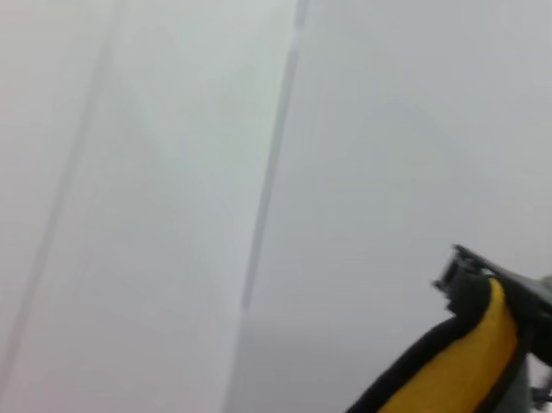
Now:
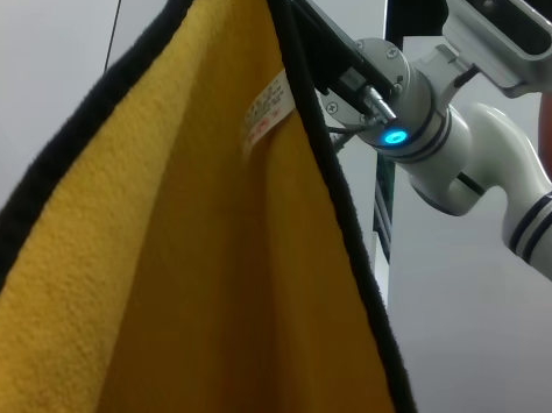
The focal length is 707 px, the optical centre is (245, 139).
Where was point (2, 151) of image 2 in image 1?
[192, 225]
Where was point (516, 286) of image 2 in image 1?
out of view
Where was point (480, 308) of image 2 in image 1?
out of view
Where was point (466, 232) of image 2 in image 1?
out of view
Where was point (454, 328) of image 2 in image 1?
out of view
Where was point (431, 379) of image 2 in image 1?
out of view
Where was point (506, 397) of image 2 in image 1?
out of view
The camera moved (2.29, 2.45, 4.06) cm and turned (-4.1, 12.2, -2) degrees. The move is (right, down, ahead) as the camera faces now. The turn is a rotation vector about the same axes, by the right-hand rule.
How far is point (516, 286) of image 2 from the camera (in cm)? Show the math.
Same point in image 1: out of view, so can't triangulate
Depth ≈ 119.4 cm
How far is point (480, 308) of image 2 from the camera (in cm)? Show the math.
Same point in image 1: out of view, so can't triangulate
Depth ≈ 118.8 cm
